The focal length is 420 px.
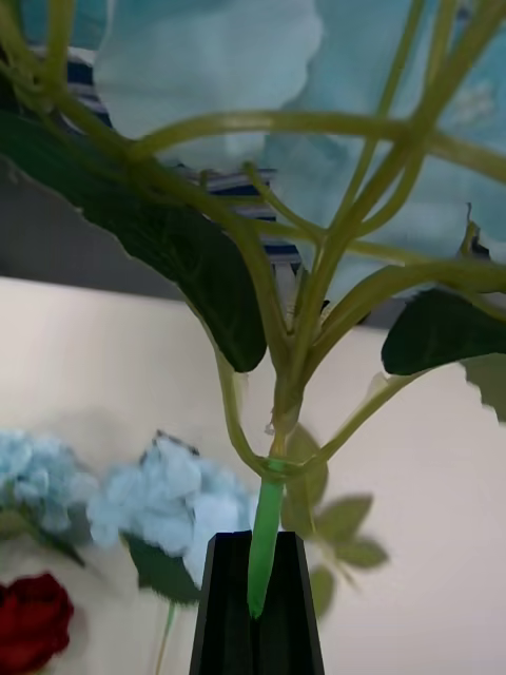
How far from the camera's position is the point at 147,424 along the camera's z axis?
0.445 m

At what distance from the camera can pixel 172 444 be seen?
0.393 m

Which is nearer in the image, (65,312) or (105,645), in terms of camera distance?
(105,645)

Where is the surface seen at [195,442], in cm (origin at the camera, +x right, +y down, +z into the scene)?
(-5.4, 10.7, 42.8)

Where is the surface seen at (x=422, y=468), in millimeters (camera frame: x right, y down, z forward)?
(161, 120, 381)

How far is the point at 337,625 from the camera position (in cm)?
34.0

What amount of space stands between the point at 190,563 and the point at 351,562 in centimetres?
14.9

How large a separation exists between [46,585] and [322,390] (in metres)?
0.312

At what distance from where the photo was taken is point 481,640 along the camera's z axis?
1.053ft

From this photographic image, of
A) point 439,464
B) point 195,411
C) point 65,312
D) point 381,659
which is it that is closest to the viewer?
point 381,659

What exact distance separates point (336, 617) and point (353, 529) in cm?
7.0

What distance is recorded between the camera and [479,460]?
37.6cm

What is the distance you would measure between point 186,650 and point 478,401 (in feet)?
1.140

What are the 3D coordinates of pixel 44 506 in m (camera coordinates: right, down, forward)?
(-0.187, 0.155, 0.379)

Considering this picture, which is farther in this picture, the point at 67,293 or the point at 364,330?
the point at 67,293

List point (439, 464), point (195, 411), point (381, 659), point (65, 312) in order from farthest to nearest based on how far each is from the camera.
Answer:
point (65, 312) > point (195, 411) > point (439, 464) > point (381, 659)

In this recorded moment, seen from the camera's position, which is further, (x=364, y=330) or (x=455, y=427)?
(x=364, y=330)

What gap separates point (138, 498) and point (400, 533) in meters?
0.227

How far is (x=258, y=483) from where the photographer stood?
39.8cm

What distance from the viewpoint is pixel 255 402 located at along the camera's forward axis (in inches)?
17.15

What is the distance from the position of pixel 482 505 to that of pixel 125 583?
0.329 metres

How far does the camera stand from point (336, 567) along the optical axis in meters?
0.357

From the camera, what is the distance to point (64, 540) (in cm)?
40.3
